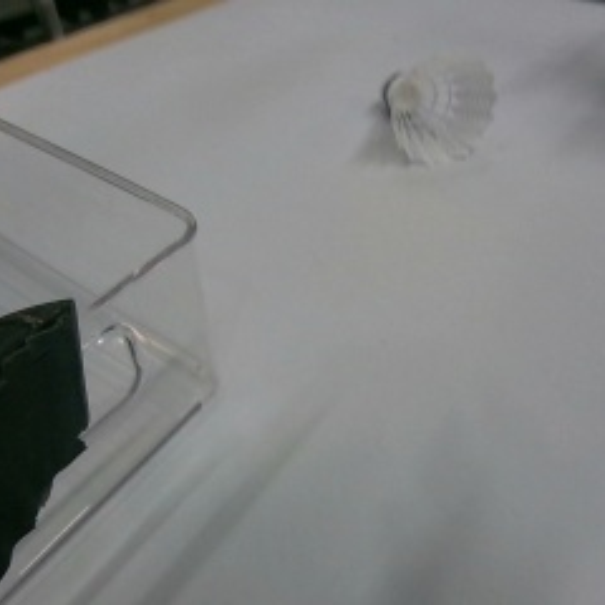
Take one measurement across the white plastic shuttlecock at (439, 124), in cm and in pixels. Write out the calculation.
Physical size ≈ 6.0 cm
Opposite edges: (439, 61), (439, 162)
Apparent size = 162 - 61 = 101 px
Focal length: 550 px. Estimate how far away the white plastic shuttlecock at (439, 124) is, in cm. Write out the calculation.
Depth = focal length · physical size / apparent size = 550 · 6.0 / 101 = 32.7 cm
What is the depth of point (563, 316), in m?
0.243
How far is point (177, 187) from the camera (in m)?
0.310
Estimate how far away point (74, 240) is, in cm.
23.0
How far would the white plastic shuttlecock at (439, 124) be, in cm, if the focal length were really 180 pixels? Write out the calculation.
Depth = focal length · physical size / apparent size = 180 · 6.0 / 101 = 10.7 cm
